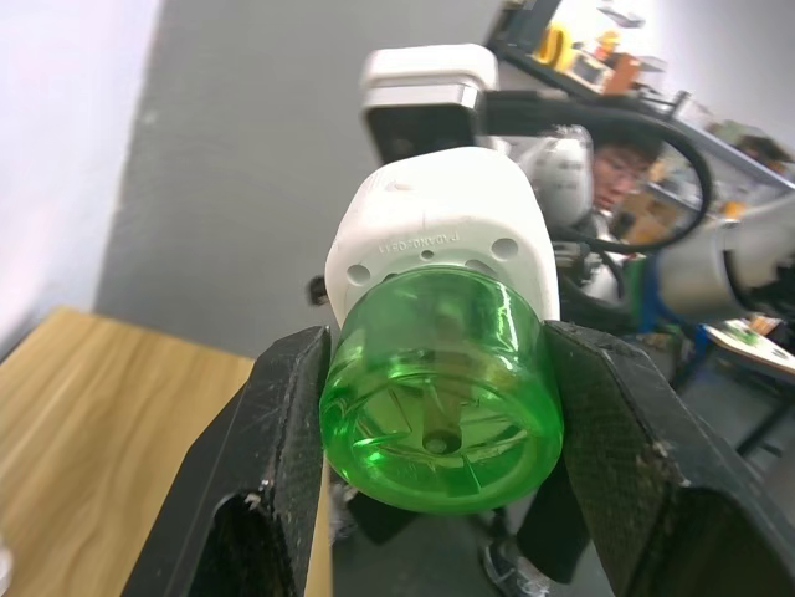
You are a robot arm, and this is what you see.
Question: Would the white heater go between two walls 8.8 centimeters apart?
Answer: Yes

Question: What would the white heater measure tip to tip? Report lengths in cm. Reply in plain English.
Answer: A ruler laid along the white heater would read about 8.4 centimeters.

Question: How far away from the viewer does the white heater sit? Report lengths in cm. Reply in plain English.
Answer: The photo places the white heater at a depth of 10.5 centimeters.

